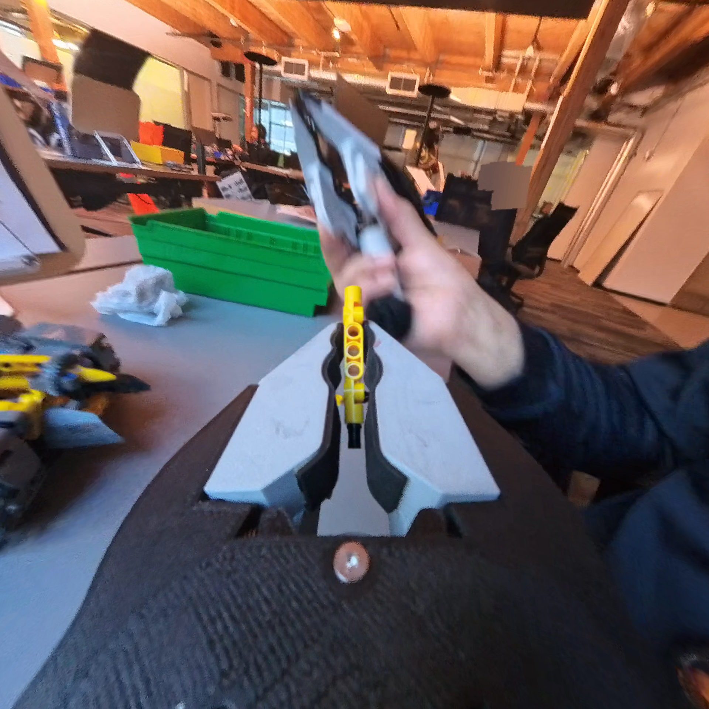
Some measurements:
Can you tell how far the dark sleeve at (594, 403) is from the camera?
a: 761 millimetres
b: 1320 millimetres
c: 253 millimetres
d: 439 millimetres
c: 253 millimetres
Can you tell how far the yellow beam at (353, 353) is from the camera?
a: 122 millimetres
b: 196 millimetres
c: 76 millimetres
a: 122 millimetres
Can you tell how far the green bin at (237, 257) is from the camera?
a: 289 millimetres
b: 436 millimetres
b: 436 millimetres
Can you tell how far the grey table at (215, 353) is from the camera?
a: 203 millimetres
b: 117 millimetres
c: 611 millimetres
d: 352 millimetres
d: 352 millimetres
